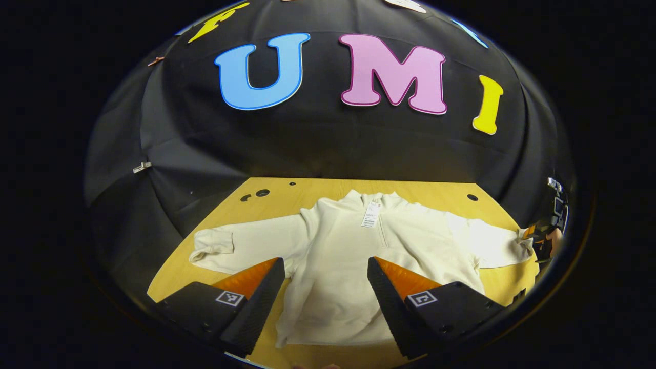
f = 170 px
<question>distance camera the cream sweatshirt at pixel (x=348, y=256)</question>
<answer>around 31.2 centimeters</answer>
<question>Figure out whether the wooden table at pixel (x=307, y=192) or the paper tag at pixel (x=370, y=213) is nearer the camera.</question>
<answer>the paper tag</answer>
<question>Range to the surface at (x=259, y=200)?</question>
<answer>around 53.6 centimeters</answer>
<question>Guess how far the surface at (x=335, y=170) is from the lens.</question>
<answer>around 61.6 centimeters</answer>
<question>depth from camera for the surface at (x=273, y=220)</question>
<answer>around 42.9 centimeters</answer>
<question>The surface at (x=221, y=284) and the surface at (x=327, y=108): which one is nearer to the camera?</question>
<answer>the surface at (x=221, y=284)</answer>
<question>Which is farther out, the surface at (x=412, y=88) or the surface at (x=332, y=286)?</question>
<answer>the surface at (x=412, y=88)</answer>
